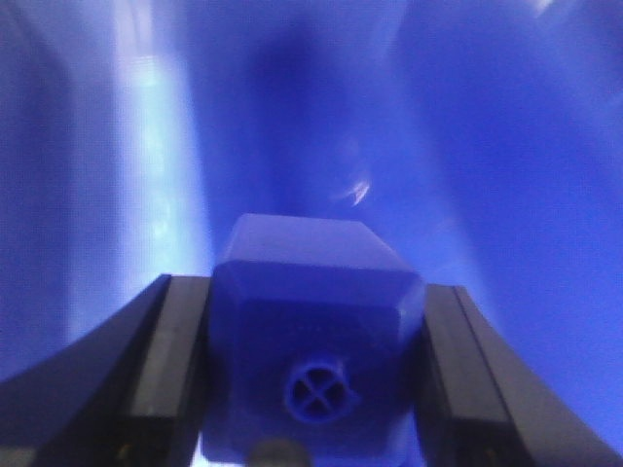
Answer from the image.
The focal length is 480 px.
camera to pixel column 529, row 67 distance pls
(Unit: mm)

311 mm

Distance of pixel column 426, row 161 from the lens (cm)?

38.8 cm

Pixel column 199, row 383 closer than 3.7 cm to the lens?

no

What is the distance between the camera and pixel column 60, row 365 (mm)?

73 mm

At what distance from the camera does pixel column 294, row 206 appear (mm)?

362 mm

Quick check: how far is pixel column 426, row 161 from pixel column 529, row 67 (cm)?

10.4 cm

